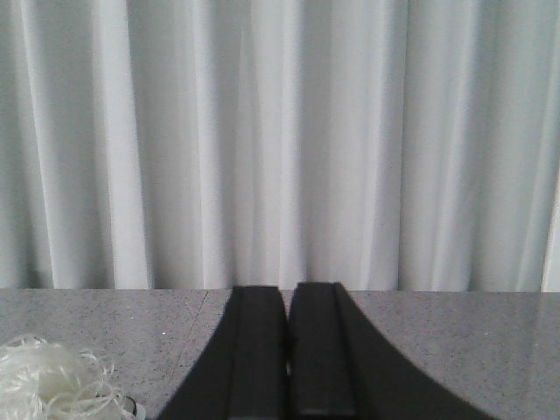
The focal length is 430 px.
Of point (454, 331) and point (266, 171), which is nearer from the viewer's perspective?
point (454, 331)

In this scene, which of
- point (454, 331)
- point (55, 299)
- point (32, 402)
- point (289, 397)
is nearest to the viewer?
point (289, 397)

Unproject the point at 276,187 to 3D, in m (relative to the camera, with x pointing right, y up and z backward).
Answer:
(-0.002, 0.021, -0.721)

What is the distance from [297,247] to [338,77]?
0.936 feet

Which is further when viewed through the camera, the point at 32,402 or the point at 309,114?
the point at 309,114

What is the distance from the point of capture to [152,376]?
1.692 feet

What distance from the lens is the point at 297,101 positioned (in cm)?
67.3

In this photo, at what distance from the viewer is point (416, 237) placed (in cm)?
74.8

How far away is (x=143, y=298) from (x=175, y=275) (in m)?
0.075

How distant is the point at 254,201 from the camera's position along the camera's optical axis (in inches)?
28.65

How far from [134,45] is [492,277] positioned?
704 mm

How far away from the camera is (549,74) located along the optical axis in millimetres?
665

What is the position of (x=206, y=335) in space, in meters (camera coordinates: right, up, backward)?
(-0.098, -0.188, -0.600)

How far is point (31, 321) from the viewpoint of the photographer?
64.1 centimetres

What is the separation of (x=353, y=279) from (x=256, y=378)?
703mm

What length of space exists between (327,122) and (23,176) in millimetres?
524

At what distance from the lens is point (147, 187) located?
0.710m

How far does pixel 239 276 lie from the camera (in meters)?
0.760

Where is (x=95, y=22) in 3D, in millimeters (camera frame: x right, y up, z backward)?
(-277, 271, -664)

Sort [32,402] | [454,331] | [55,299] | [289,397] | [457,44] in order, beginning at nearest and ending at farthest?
[289,397] → [32,402] → [454,331] → [457,44] → [55,299]

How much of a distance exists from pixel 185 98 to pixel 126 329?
0.362 meters

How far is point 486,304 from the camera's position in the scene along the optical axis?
0.685 metres
